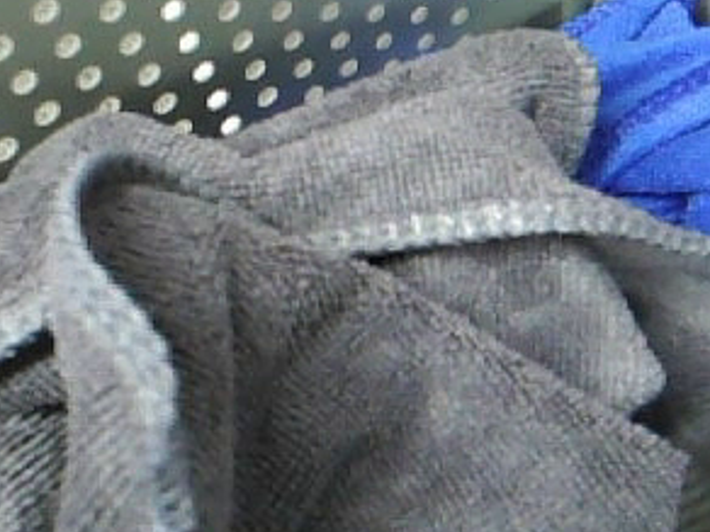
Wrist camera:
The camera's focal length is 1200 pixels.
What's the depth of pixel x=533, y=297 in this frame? About 0.184 meters
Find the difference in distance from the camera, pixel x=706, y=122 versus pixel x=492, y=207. About 0.073 meters
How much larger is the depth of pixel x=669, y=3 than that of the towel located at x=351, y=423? About 0.132 meters
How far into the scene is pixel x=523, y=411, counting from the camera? About 0.165 meters
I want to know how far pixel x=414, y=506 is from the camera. About 0.163 meters
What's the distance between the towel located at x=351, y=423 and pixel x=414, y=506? About 0.014 meters
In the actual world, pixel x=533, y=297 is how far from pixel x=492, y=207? About 0.017 meters
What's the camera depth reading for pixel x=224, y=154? About 0.184 meters
